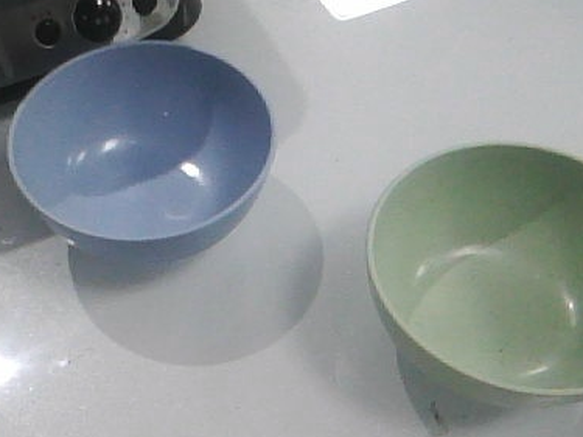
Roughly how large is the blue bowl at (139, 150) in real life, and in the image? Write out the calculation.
Real size ≈ 13.0 cm
Opposite edges: (8, 150), (271, 150)
Apparent size = 271 − 8 = 263 px
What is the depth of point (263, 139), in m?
0.385
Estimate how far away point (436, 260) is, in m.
0.392
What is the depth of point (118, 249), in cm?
35.8
